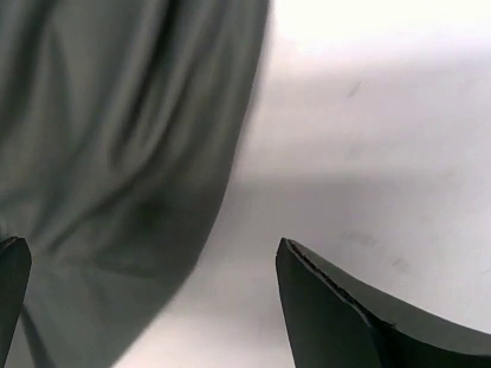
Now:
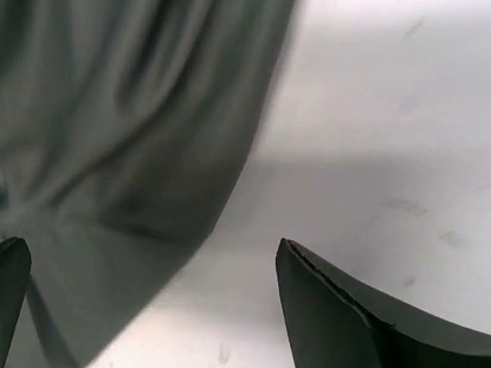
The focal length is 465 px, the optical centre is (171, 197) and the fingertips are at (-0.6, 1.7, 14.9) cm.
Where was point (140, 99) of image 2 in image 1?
[129, 156]
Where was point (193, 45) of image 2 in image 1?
[173, 109]
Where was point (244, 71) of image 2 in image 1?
[216, 129]
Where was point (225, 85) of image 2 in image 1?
[201, 141]
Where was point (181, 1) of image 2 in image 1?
[162, 74]
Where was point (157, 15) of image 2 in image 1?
[144, 85]
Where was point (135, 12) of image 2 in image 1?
[124, 83]
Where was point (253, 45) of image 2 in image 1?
[224, 107]
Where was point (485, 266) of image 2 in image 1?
[432, 288]
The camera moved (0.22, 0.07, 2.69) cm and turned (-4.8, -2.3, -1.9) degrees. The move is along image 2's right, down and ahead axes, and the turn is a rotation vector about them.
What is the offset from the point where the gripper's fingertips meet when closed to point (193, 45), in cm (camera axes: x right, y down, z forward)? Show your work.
Match in image 1: (173, 109)
Lens distortion: small
With the camera's turn undone = (173, 109) rotated by (4.8, 2.3, 1.9) degrees = (196, 68)
Disparity in y = 68 − 45 = 23 px
Pixels from centre = 68 − 197 = -129 px
Depth = (focal length × move down − pixels from centre × move ahead) ÷ disparity = (465 × 0.07 − (-129) × 2.69) ÷ 23 = (32.55 − (-347.01)) ÷ 23 = 379.56 ÷ 23 = 16.5 cm
Right of the camera = (x − centre x) × depth ÷ focal length = (193 − 171) × 16.5 ÷ 465 = 0.8 cm
Down from the camera = (y − centre y) × depth ÷ focal length = (45 − 197) × 16.5 ÷ 465 = -5.4 cm
From the fingertips = (right, down, depth) − fingertips = (0.8, -5.4, 16.5) − (-0.6, 1.7, 14.9) = (1.4, -7.1, 1.6) cm
Is that point where the fingertips would close? no
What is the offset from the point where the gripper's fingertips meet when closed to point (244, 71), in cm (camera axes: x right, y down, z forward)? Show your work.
Match in image 1: (216, 129)
Lens distortion: small
With the camera's turn undone = (216, 129) rotated by (4.8, 2.3, 1.9) degrees = (239, 90)
Disparity in y = 90 − 71 = 19 px
Pixels from centre = 90 − 197 = -107 px
Depth = (focal length × move down − pixels from centre × move ahead) ÷ disparity = (465 × 0.07 − (-107) × 2.69) ÷ 19 = (32.55 − (-287.83)) ÷ 19 = 320.38 ÷ 19 = 16.9 cm
Right of the camera = (x − centre x) × depth ÷ focal length = (244 − 171) × 16.9 ÷ 465 = 2.7 cm
Down from the camera = (y − centre y) × depth ÷ focal length = (71 − 197) × 16.9 ÷ 465 = -4.6 cm
From the fingertips = (right, down, depth) − fingertips = (2.7, -4.6, 16.9) − (-0.6, 1.7, 14.9) = (3.3, -6.3, 2.0) cm
Is that point where the fingertips would close? no
